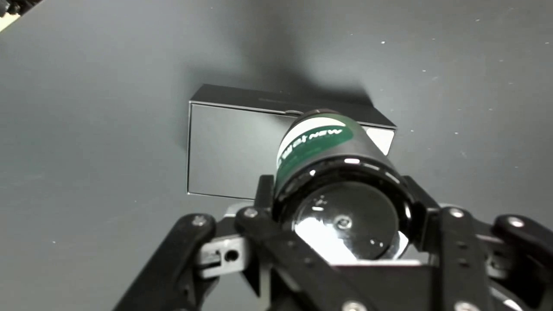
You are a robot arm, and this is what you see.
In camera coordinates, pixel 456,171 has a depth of 418 millimeters.
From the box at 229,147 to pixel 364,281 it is 236 millimeters.
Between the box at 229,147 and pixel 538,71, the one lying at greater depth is pixel 538,71.
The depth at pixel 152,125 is 378 millimeters.
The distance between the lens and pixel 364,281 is 88 millimeters.
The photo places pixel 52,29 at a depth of 330 millimeters.
